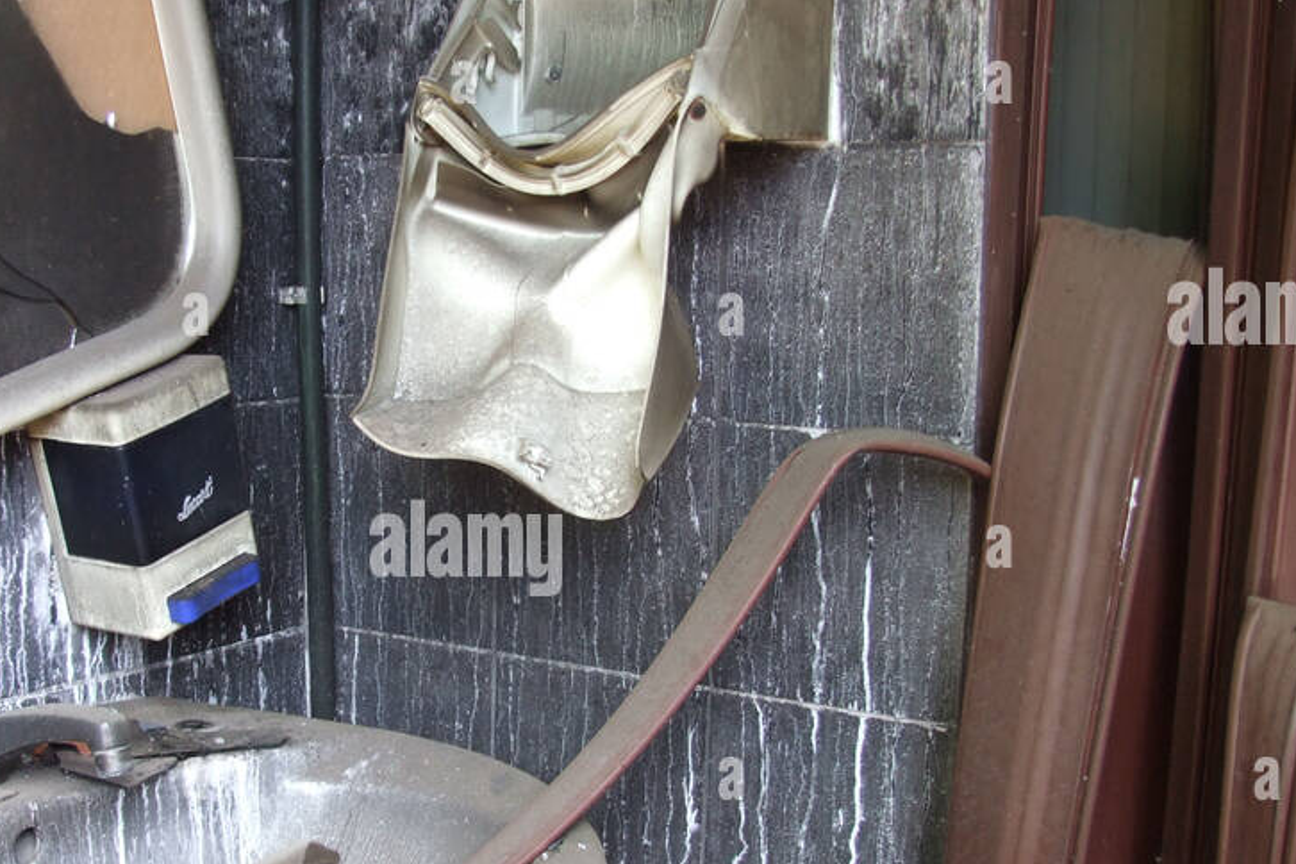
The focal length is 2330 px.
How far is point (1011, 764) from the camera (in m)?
1.283
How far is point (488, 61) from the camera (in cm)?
138.9
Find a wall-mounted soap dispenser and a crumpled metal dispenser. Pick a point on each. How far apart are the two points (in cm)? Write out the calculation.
Wall-mounted soap dispenser: at (149, 500), depth ~ 136.8 cm
Crumpled metal dispenser: at (595, 150), depth ~ 128.6 cm
Offset in the image plane ~ 31.8 cm
Depth offset = 136.8 - 128.6 = 8.2 cm
Straight-line distance = sqrt(offset in the image plane**2 + depth offset**2) = sqrt(31.8**2 + 8.2**2) = 32.8 cm
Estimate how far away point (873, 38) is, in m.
1.290
